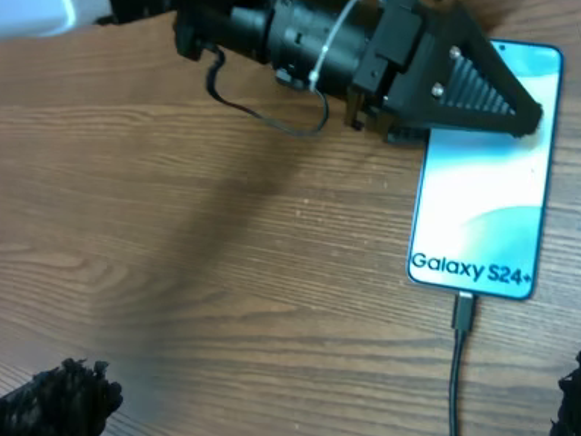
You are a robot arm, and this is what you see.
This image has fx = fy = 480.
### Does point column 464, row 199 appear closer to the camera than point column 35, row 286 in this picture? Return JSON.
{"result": true}

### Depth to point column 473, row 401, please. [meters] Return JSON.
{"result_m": 0.277}

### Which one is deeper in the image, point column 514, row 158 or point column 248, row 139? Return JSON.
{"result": "point column 248, row 139"}

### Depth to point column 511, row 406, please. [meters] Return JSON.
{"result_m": 0.265}

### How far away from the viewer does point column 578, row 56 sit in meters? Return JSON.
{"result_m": 0.281}

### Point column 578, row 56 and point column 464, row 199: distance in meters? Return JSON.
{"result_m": 0.115}

